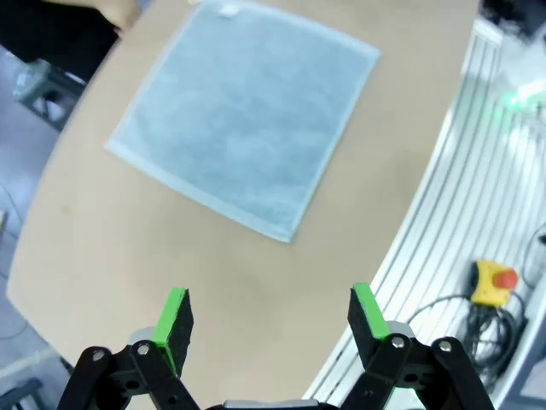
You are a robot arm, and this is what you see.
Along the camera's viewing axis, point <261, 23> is 46.1 cm out.
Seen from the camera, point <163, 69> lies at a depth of 46.8 cm.
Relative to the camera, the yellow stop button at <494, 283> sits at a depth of 44.7 cm.
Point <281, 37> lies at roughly 45.4 cm from the camera.
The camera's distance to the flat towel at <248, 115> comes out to 44.4 cm.
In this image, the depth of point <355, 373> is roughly 52.3 cm.
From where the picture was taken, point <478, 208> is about 52.7 cm away.
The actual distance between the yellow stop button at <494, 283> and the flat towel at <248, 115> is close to 51.3 cm.
